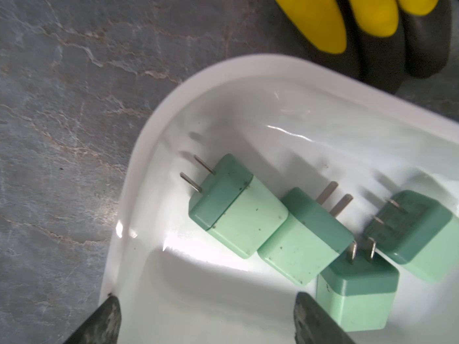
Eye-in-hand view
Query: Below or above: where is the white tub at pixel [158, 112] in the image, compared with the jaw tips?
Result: The white tub at pixel [158, 112] appears above the jaw tips in the image.
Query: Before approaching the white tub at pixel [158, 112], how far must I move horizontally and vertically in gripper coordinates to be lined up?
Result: The in-plane displacement from the gripper axis to the white tub at pixel [158, 112] amounts to 0.014 meters left and 0.077 meters up.
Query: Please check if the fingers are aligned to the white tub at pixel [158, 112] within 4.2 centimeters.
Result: no
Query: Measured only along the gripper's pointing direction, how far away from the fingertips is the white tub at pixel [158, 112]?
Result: Moving straight along its axis, the tool tip reaches the level of the white tub at pixel [158, 112] after 0.013 meters.
